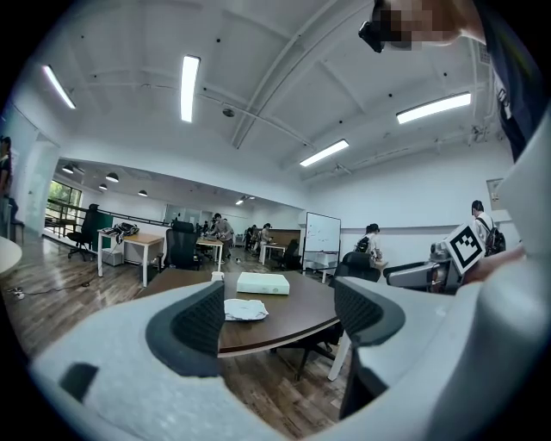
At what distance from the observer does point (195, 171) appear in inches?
110.48

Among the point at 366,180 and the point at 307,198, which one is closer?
the point at 366,180

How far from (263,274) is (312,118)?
298.8 centimetres

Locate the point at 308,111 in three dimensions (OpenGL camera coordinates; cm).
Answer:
(59.2, 216.5, -214.2)

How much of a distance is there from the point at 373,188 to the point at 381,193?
278 mm

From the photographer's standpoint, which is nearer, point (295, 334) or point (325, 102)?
point (295, 334)

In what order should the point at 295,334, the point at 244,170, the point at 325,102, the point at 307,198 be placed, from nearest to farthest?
the point at 295,334 → the point at 325,102 → the point at 244,170 → the point at 307,198

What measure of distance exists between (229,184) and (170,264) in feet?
7.736

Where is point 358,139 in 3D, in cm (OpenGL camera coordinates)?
(180.3, 179.6, -241.3)

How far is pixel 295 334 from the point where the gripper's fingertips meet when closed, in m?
0.504

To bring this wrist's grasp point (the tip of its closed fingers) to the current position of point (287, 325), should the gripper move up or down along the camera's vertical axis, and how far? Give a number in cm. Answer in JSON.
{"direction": "down", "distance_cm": 39.5}

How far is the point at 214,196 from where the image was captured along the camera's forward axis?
5.049 meters

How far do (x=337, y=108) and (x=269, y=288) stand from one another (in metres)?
3.058

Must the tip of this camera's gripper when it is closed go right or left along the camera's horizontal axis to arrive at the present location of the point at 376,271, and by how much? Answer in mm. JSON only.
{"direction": "right", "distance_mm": 867}

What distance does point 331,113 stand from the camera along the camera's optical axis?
2067 mm

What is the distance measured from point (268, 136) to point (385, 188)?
319.3 centimetres

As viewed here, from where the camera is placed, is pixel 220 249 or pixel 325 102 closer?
pixel 325 102

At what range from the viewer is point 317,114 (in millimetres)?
2166

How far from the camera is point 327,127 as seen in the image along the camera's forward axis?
2418mm

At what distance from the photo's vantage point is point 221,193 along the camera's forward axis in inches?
203.91

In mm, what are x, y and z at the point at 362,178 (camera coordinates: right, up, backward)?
(2296, 1114, -3164)

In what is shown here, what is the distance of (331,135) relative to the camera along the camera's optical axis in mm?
2532

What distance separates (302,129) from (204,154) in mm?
2542

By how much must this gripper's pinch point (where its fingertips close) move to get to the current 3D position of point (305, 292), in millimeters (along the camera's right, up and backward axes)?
(172, -458, -711)

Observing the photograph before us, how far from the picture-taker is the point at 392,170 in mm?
2481

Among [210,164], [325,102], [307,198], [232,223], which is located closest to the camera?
[325,102]

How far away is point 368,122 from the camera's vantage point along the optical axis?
5.993 ft
